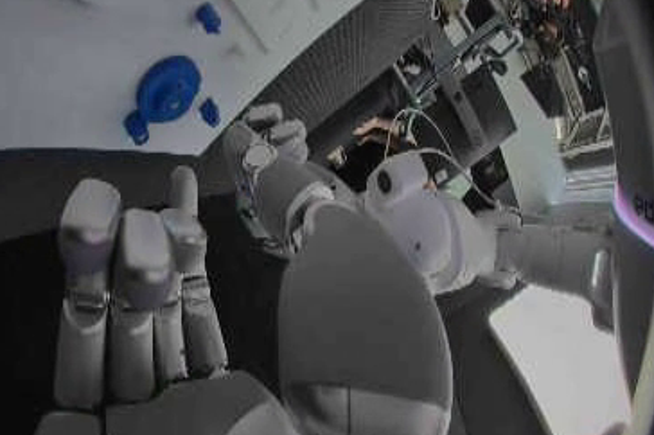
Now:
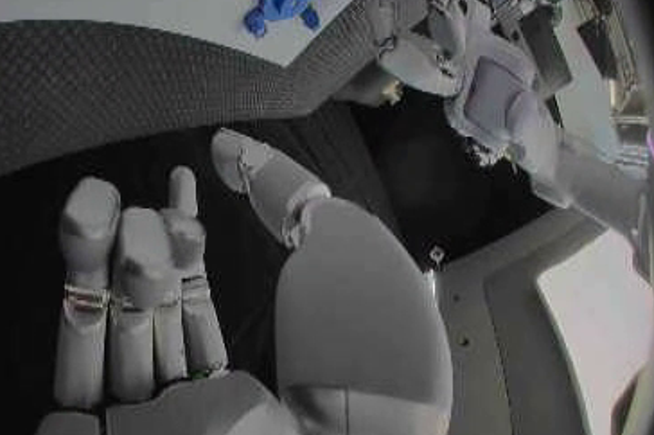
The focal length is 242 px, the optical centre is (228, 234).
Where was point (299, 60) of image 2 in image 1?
[210, 148]
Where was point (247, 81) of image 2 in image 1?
[155, 172]
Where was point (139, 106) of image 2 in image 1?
[32, 211]
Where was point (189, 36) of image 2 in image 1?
[67, 148]
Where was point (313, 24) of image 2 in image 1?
[210, 117]
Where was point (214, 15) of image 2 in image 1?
[89, 125]
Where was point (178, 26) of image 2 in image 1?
[50, 142]
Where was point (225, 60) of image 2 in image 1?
[119, 160]
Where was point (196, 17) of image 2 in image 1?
[68, 131]
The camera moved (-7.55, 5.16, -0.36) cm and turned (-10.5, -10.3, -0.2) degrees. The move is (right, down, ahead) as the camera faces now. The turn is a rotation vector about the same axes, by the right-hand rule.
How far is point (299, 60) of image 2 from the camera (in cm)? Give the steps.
Same point in image 1: (210, 148)
Lens distortion: too large to triangulate
Depth ≈ 36.9 cm
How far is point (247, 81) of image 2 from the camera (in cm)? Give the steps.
Same point in image 1: (155, 172)
Lens distortion: too large to triangulate
Depth ≈ 34.6 cm
